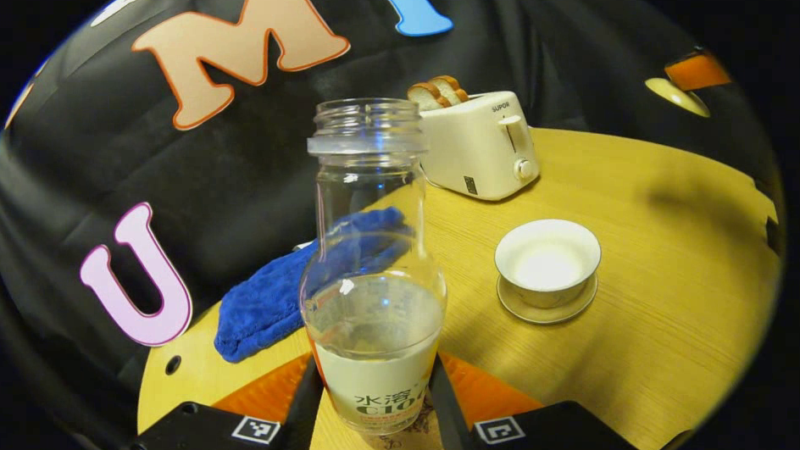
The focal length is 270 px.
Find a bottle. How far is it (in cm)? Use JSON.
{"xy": [373, 286], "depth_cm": 8.6}
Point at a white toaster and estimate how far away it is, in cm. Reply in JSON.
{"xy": [478, 163], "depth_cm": 31.9}
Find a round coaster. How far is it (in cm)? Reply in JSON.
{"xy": [538, 315], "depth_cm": 17.7}
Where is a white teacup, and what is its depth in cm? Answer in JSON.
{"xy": [550, 249], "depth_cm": 19.0}
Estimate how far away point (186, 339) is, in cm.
38.0
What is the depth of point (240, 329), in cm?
28.9
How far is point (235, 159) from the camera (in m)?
0.387
